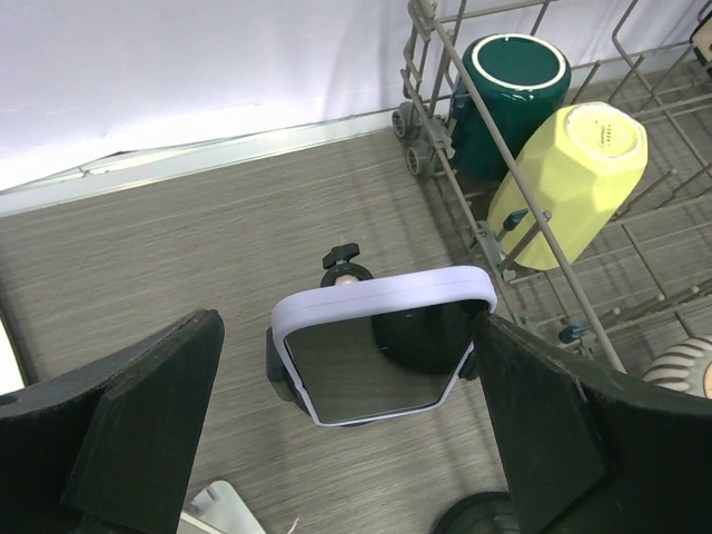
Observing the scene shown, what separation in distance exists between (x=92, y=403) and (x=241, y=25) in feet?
1.225

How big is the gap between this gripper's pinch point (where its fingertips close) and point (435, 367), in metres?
0.052

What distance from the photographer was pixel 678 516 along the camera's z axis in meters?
0.062

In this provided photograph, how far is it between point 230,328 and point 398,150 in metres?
0.240

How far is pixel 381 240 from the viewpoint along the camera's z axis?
1.336 ft

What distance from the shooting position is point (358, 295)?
13.9 cm

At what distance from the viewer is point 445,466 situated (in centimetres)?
33.7

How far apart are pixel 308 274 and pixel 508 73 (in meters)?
0.227

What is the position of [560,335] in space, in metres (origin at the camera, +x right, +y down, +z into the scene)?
(0.125, 0.041, 0.267)

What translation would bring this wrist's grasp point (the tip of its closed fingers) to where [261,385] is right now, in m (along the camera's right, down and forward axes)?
(-0.074, 0.076, 0.206)

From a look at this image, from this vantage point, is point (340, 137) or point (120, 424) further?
point (340, 137)

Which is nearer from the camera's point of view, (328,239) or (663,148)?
(328,239)

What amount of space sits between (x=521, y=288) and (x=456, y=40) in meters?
0.241

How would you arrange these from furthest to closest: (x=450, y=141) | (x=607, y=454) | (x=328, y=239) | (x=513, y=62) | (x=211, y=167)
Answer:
(x=211, y=167)
(x=328, y=239)
(x=450, y=141)
(x=513, y=62)
(x=607, y=454)

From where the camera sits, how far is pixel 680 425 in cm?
5.8

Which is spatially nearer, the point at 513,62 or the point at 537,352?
the point at 537,352

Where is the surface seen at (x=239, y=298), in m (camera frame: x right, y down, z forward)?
(-0.103, 0.026, 0.382)

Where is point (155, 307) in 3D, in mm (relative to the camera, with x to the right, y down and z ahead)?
(-175, 33, 377)

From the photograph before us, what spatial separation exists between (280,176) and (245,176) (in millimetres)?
35

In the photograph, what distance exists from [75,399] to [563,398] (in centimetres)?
9.1

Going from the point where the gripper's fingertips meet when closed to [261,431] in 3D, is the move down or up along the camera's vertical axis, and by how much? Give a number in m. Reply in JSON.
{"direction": "down", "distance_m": 0.109}

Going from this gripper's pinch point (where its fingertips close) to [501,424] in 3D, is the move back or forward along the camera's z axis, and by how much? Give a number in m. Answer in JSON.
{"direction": "back", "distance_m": 0.025}

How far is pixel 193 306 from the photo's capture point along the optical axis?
0.379m

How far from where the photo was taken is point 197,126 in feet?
1.448

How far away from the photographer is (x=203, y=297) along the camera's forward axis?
38.2 cm

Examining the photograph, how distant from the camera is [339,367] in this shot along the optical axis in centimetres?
16.9

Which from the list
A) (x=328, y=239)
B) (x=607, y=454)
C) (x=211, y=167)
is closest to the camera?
(x=607, y=454)
